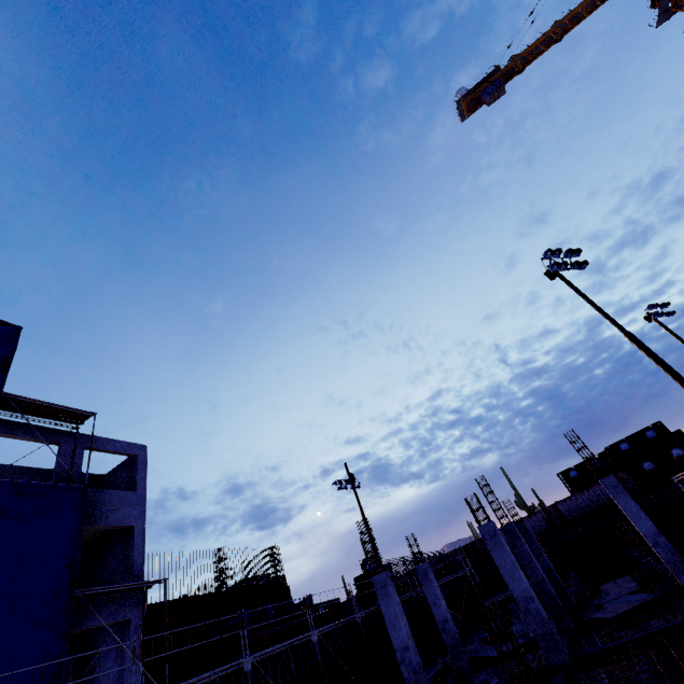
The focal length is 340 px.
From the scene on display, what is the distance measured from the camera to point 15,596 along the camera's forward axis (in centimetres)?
1188

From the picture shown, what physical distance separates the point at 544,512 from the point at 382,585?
32.6 m

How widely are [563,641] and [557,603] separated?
231cm

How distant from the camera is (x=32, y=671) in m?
11.2

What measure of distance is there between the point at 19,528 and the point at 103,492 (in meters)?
4.87

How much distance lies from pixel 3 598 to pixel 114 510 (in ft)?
20.0

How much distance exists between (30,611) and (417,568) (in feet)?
53.3

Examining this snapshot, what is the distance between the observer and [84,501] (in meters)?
15.2

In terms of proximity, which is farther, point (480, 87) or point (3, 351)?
point (480, 87)

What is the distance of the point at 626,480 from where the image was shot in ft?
116

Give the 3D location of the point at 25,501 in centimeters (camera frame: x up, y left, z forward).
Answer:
(-627, 1247, 1355)

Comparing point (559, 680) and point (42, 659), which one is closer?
point (559, 680)

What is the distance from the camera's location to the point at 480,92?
154ft

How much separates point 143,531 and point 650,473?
4481 centimetres

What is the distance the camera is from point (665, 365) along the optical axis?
1576cm

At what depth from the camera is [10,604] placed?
38.3 ft

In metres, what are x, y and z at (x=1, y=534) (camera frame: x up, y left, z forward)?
(-6.97, 12.33, 12.46)

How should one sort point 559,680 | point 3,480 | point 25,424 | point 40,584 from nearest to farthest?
1. point 559,680
2. point 40,584
3. point 3,480
4. point 25,424

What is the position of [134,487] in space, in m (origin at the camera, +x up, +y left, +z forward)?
(-8.20, 11.74, 19.44)

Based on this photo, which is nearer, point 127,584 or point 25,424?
point 127,584

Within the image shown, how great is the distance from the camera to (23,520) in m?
13.2

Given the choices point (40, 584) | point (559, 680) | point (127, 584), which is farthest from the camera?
point (127, 584)

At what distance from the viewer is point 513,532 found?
54.7ft
